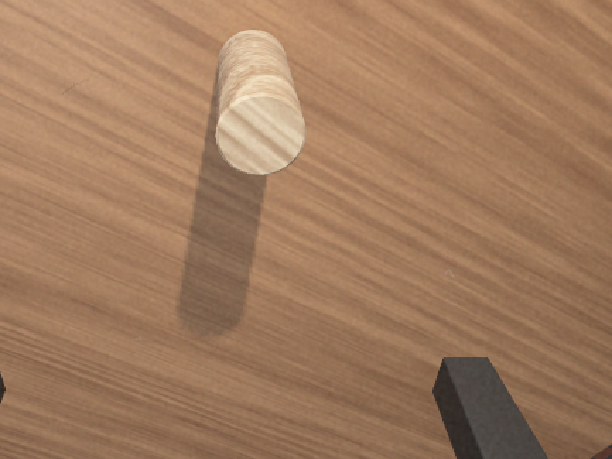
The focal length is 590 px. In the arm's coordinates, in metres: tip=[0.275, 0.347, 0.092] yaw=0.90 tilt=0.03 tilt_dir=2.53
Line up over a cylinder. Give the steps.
Cylinder: at (257, 105)
Going straight down, the gripper lands at: (222, 99)
Offset right in the image ~ 0.010 m
Offset up in the image ~ 0.024 m
Image right, in the arm's axes = (cos(yaw), sin(yaw)) = (cos(0.90), sin(0.90)) = (0.622, 0.783)
Image up, in the arm's axes = (-sin(yaw), cos(yaw)) = (-0.783, 0.622)
Move = offset right * image right + offset up * image up = 0.010 * (0.622, 0.783) + 0.024 * (-0.783, 0.622) = (-0.013, 0.023) m
New position = tip + move = (0.275, 0.347) + (-0.013, 0.023) = (0.262, 0.370) m
Distance to move = sqrt((-0.013)**2 + 0.023**2) = 0.026 m
Lined up before the move (within 0.02 m)? 0.026 >= 0.02, so no
